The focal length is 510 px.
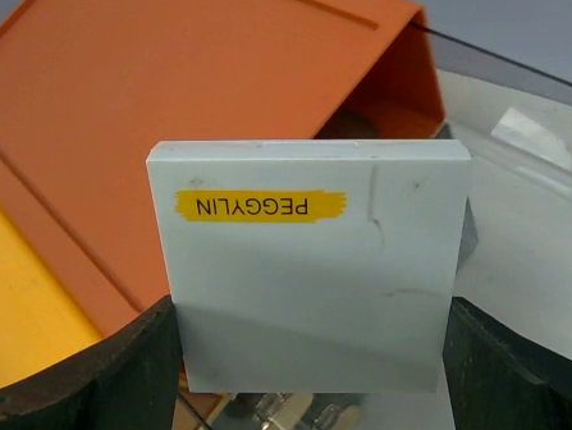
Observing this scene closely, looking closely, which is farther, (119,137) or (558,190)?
(558,190)

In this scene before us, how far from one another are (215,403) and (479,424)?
0.139 metres

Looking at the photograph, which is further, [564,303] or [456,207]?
[564,303]

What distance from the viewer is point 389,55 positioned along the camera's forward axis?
213 millimetres

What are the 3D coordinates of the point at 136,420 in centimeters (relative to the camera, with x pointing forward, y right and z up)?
(10.3, -3.0, -4.2)

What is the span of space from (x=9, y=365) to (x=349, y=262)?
146mm

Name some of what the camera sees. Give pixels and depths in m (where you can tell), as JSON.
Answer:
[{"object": "drawer box", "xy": [159, 86], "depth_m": 0.227}, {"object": "flat white square packet", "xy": [312, 265], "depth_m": 0.126}, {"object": "clear pulled-out drawer", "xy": [543, 79]}]

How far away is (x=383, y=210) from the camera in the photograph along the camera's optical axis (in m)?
0.118

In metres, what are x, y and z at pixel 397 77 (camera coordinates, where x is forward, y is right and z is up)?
(0.224, 0.050, 0.062)

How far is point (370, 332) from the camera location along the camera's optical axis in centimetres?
13.5

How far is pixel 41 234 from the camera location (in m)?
0.216

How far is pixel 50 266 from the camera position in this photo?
0.205 metres

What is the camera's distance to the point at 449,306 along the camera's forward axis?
0.131 metres

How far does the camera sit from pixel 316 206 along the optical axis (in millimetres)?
118

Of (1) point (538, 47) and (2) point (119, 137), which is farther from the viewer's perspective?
(1) point (538, 47)

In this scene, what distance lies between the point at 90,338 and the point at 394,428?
0.772 feet

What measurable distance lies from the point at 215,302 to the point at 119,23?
0.186m

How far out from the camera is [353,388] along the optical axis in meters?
0.145
